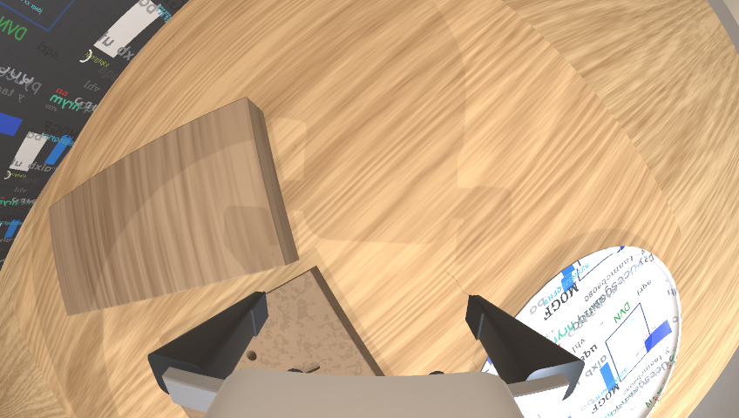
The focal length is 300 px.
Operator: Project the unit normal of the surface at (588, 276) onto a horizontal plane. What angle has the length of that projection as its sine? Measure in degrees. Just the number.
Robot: 18
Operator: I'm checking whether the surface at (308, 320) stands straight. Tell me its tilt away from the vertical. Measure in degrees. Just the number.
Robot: 90
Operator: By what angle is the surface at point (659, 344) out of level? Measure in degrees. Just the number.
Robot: 16
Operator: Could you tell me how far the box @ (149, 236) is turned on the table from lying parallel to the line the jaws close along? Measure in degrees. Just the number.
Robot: 17
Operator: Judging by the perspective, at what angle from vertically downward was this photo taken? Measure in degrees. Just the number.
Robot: 4
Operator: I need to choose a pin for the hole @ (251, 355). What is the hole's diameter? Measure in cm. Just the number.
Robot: 0.7
